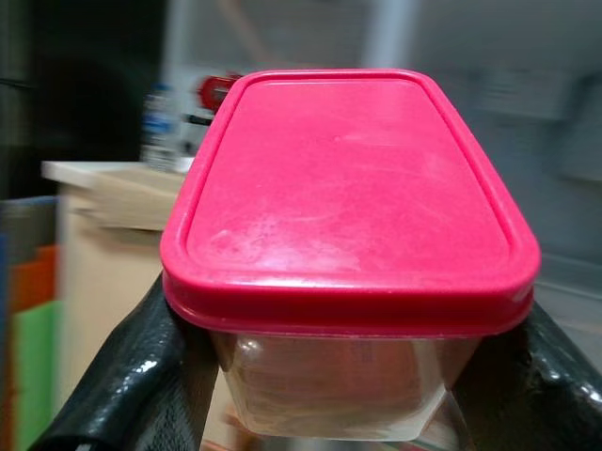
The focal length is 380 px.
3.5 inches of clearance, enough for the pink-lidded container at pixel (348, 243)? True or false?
True
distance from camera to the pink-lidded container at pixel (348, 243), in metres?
0.062 metres
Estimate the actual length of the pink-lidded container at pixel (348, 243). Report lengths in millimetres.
98 millimetres
